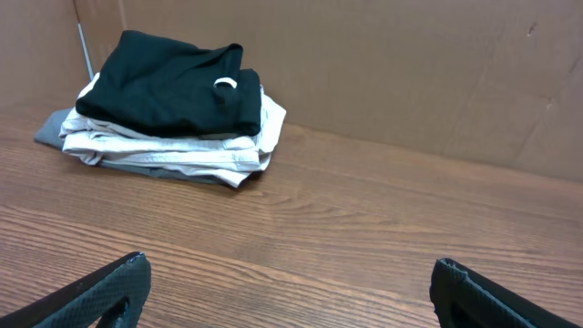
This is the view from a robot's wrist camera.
How far off is the spot at x=558, y=109 from whoever took this picture? (Unit: centimeters) Leave out the unit.
Answer:
53.6
how far apart the spot at x=257, y=175 and the spot at x=275, y=88
(Unit: centimeters) Leave out the unit.
Answer:
22.3
What depth would a depth sensor at the camera report for the spot at x=275, y=88? (Unit: centimeters) Leave out the unit.
Answer:
58.9
In this picture, how far from the camera is the spot at x=141, y=160? (Unit: centimeters) Leave out the unit.
Answer:
37.6
